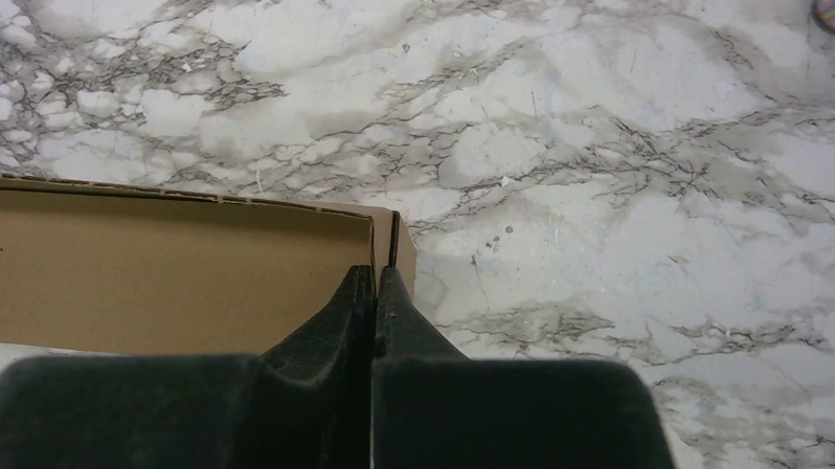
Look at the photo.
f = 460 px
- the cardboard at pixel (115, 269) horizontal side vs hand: Left
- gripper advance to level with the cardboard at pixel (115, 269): 0.027 m
